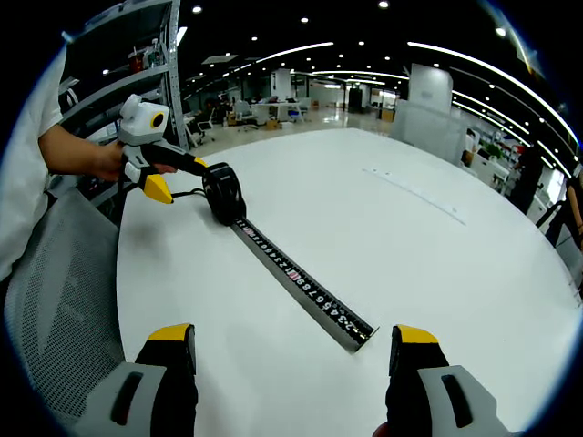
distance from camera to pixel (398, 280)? 7.7 inches
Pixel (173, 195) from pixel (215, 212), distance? 7.4 inches
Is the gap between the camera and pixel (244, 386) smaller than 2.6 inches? no
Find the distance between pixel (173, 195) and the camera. 15.5 inches
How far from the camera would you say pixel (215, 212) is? 12.0 inches
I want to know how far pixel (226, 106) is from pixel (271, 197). 242.0 inches
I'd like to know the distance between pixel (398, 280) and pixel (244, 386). 7.6 inches
